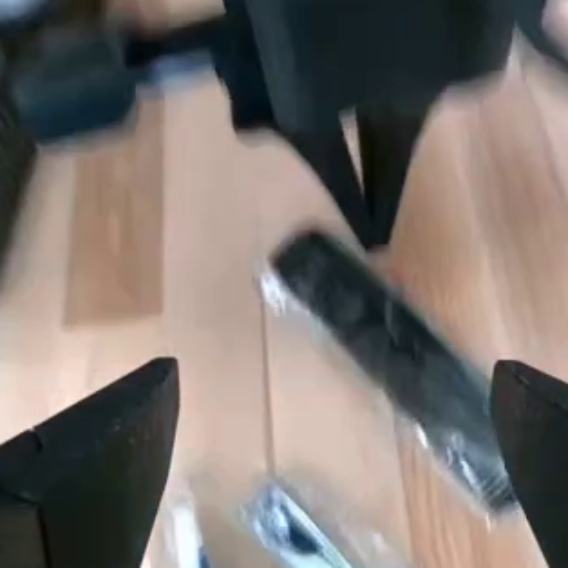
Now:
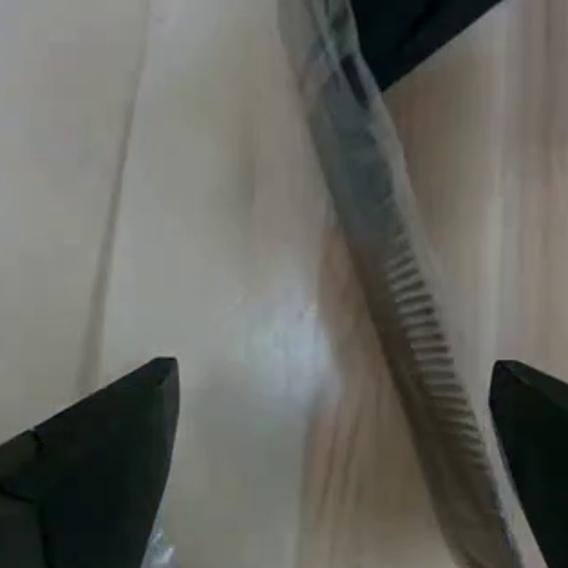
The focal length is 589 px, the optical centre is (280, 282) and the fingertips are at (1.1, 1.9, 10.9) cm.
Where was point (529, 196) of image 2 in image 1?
[507, 254]
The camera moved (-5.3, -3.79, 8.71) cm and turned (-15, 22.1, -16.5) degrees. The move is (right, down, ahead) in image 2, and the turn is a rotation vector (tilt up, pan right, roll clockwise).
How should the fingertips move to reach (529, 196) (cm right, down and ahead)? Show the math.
In image 1: (507, 254)
Lens distortion: small
Without the rotation = (507, 254) rotated by (15, -22.1, 16.5) degrees = (295, 134)
Shift in x = 295 − 529 = -234 px
Pixels from centre = 295 − 280 = 15 px
Depth = (focal length × move right − pixels from centre × move ahead) / shift = (589 × (-5.3) − 15 × 8.71) / (-234) = (-3121.7 − 130.65) / (-234) = -3252.35 / (-234) = 13.9 cm
Right of the camera = (x − centre x) × depth / focal length = (529 − 280) × 13.9 / 589 = 5.9 cm
Down from the camera = (y − centre y) × depth / focal length = (196 − 282) × 13.9 / 589 = -2.0 cm
Offset = (right, down, depth) − fingertips = (5.9, -2.0, 13.9) − (1.1, 1.9, 10.9) = (4.8, -3.9, 3.0) cm
Between the fingers? no
